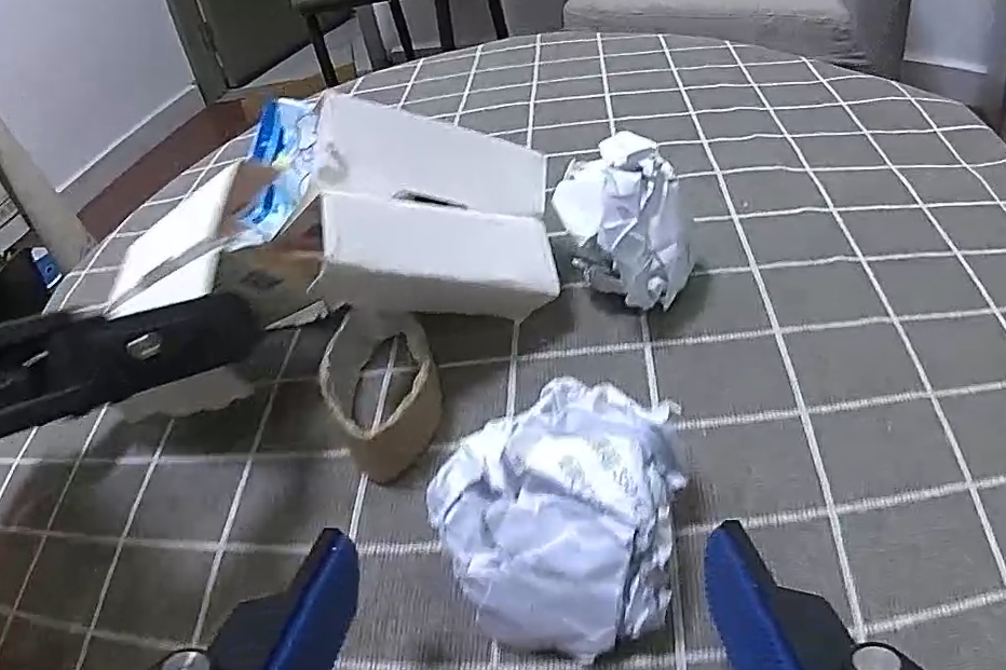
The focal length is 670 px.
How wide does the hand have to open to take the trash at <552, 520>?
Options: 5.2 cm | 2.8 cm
5.2 cm
